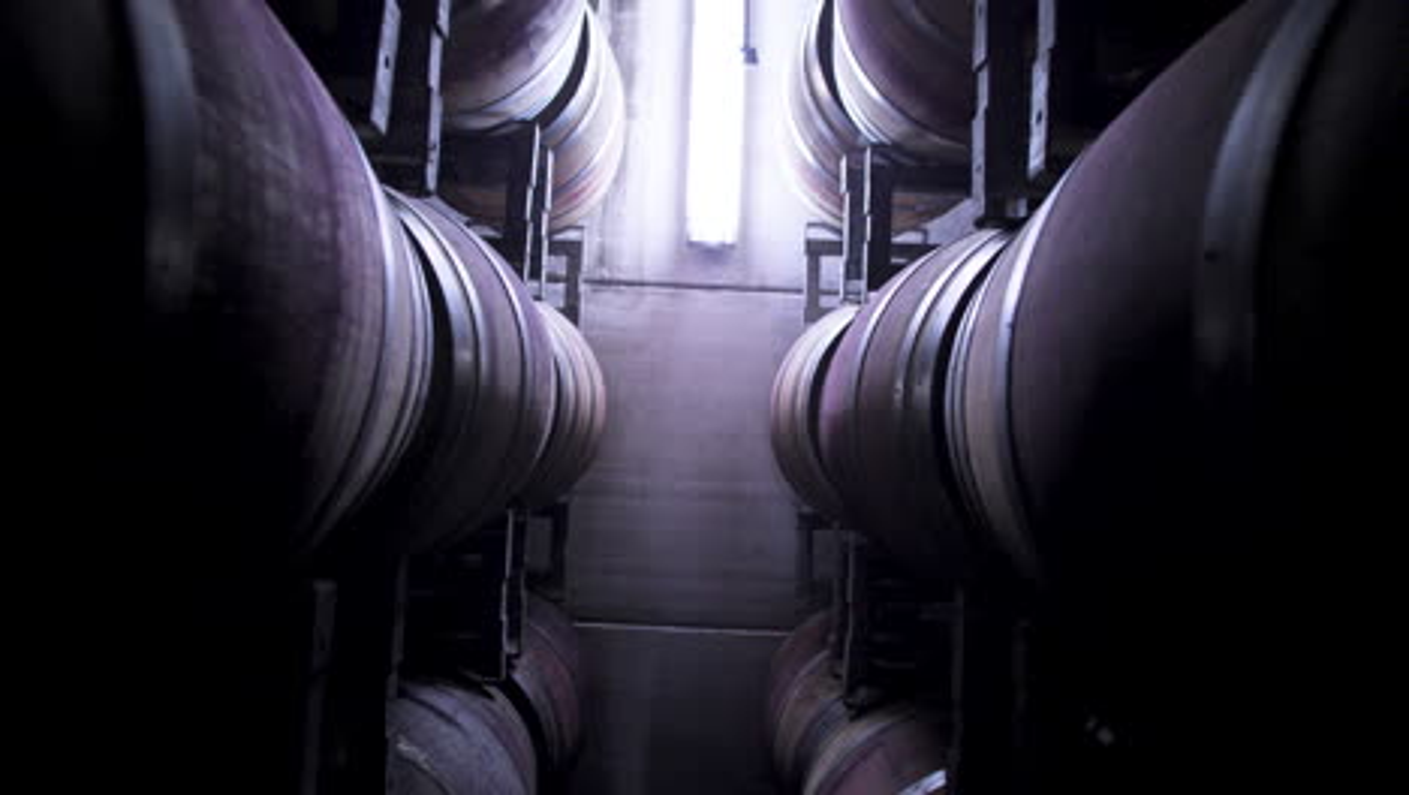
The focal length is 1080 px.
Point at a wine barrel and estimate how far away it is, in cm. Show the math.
Pixel: (474, 380)
Opposite edges: (462, 218), (474, 528)
Apparent span = sqrt((474 - 462)^2 + (528 - 218)^2) = 310 px
True span ≈ 66.0 cm
Distance from the camera = focal length * true span / apparent span = 1080 * 66.0 / 310 = 229.9 cm
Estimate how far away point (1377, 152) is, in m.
1.172
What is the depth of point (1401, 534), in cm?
116.8
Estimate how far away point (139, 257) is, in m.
1.243
